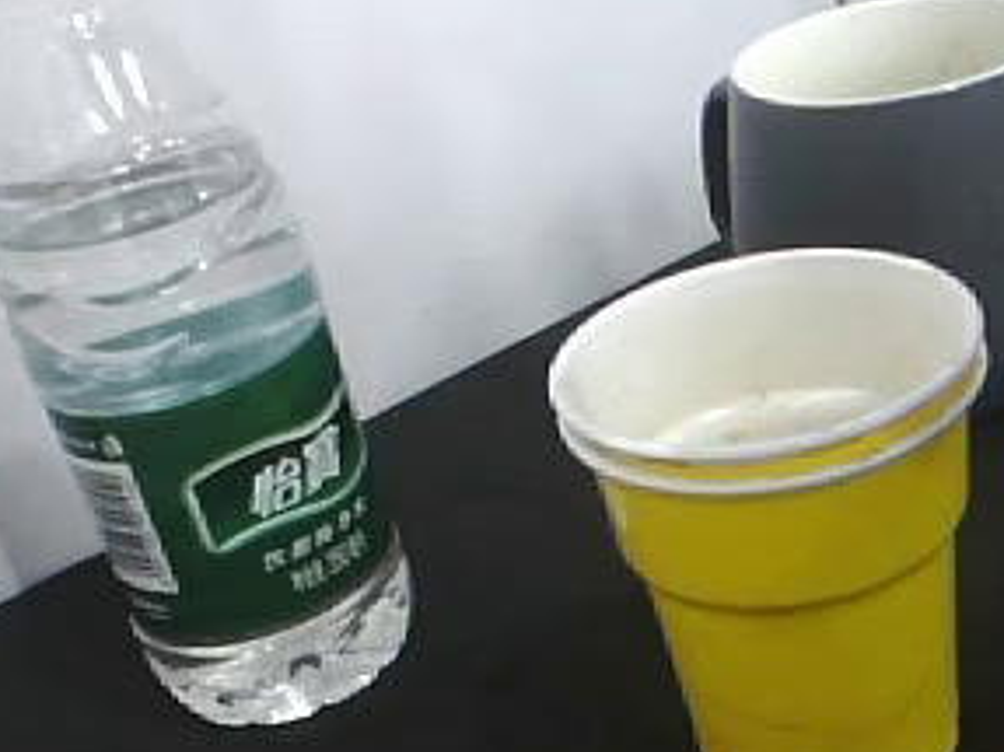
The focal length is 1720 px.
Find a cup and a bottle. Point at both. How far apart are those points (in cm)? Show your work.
Cup: pixel (760, 410), depth ≈ 32.0 cm
Bottle: pixel (148, 260), depth ≈ 32.2 cm
Difference in the image plane ≈ 11.8 cm
Depth difference = 32.2 − 32.0 = 0.2 cm
Distance = √(difference in the image plane² + depth difference²) = √(11.8² + 0.2²) = 11.8 cm
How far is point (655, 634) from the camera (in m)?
0.368
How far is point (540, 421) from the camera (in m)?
0.467
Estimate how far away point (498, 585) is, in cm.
39.8
